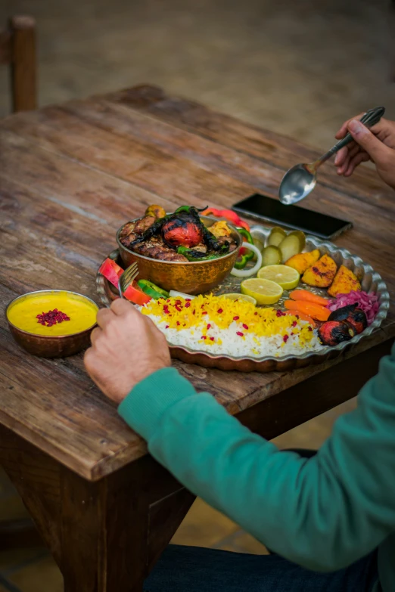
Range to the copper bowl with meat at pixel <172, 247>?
1.48 m
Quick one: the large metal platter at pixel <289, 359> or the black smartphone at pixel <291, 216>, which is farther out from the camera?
the black smartphone
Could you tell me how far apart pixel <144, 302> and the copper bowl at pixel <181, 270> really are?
0.06 m
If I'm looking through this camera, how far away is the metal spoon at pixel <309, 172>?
1.74 m
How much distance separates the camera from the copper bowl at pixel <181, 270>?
1.45 m
